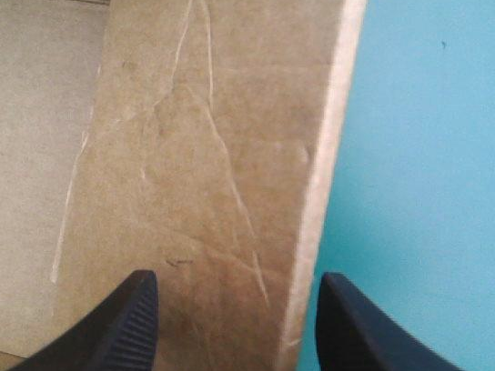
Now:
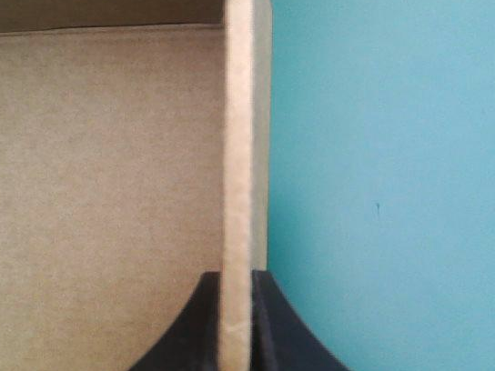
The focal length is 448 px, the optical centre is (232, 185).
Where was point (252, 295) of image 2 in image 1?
on the gripper
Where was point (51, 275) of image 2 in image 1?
out of view
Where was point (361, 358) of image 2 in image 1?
[388, 240]
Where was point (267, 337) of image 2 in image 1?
on the gripper
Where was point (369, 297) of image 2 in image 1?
[411, 165]
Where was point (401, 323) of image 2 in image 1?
[448, 199]
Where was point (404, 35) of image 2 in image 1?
out of view
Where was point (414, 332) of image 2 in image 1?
[463, 211]
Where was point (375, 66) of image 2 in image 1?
out of view
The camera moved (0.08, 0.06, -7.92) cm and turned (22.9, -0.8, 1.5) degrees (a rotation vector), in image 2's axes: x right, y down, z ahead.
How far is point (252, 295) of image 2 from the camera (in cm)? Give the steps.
In image 1: it moves with the camera, so can't triangulate
Depth by eye ~ 10.0 cm
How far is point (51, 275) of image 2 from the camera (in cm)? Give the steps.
In image 1: out of view, so can't triangulate
Depth by eye ~ 17.7 cm
